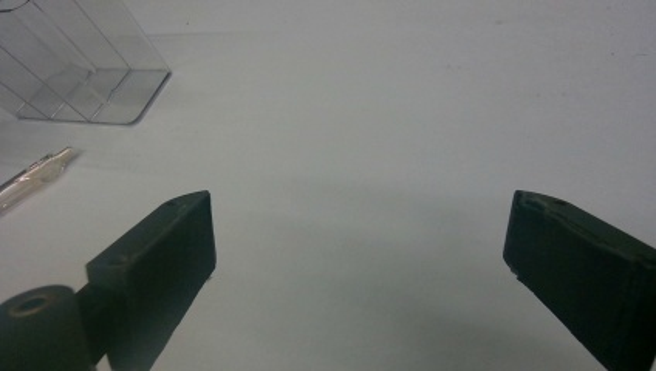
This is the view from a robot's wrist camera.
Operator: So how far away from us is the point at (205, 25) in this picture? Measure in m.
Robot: 0.294 m.
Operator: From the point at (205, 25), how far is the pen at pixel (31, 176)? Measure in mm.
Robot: 177 mm.
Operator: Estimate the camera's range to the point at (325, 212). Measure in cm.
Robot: 16.8 cm.
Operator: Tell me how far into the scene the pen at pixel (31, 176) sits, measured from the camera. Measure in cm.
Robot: 22.1 cm.
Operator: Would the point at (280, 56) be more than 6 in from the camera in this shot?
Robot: Yes.
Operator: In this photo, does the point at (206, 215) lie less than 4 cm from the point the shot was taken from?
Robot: No.
